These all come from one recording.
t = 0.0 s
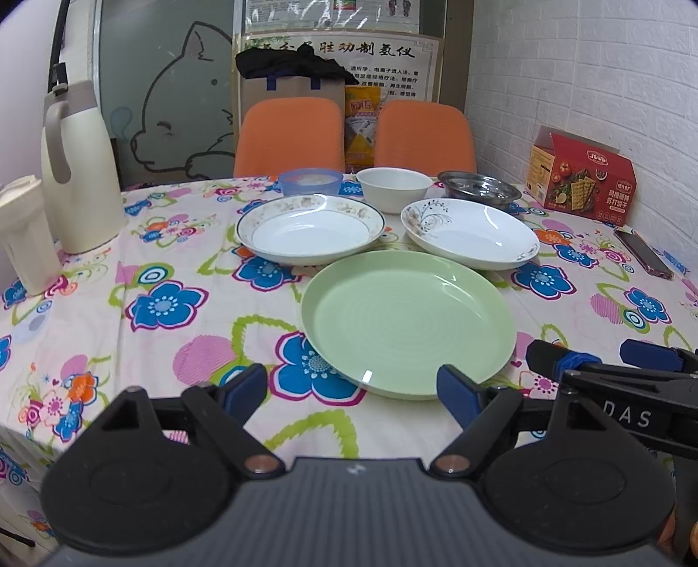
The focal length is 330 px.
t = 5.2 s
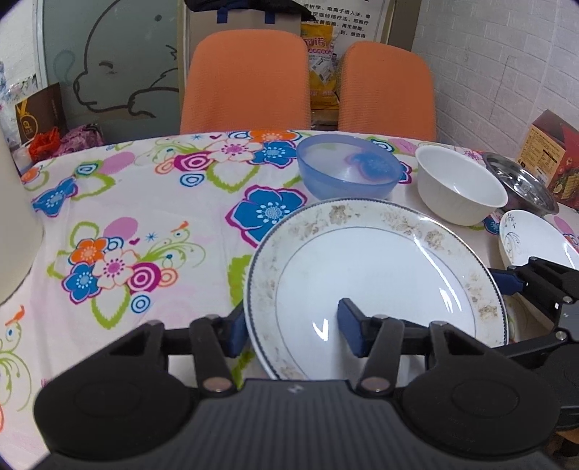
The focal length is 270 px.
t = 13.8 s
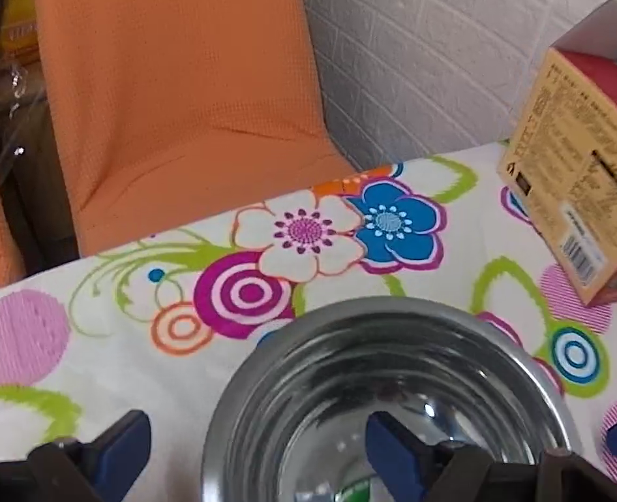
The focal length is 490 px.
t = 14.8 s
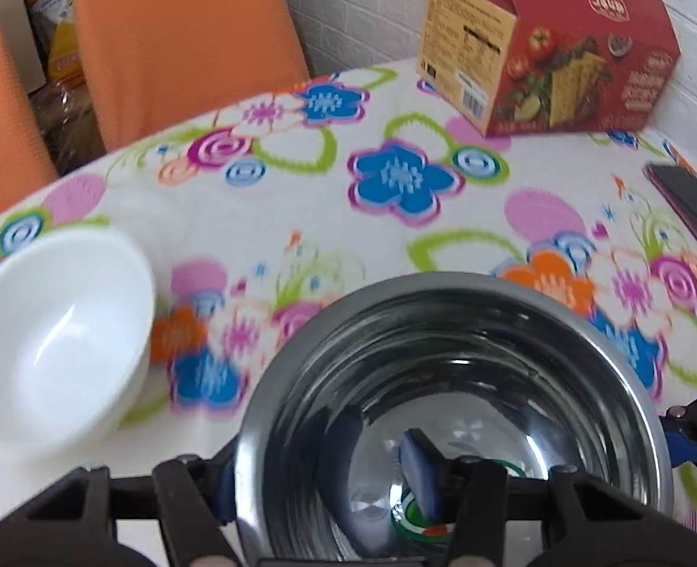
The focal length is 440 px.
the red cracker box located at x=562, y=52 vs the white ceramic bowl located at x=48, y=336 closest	the white ceramic bowl
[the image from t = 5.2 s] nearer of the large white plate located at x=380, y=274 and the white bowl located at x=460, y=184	the large white plate
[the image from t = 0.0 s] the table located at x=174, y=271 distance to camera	0.330 m
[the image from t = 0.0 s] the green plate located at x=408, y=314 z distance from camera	0.290 m
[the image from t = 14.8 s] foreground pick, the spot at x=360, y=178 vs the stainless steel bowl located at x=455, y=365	the stainless steel bowl located at x=455, y=365
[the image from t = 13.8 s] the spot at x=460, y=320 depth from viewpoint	0.192 m
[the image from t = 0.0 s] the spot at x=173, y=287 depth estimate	0.304 m
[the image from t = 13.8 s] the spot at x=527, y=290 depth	0.272 m
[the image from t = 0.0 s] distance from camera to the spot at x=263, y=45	1.115 m
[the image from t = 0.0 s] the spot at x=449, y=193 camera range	0.494 m
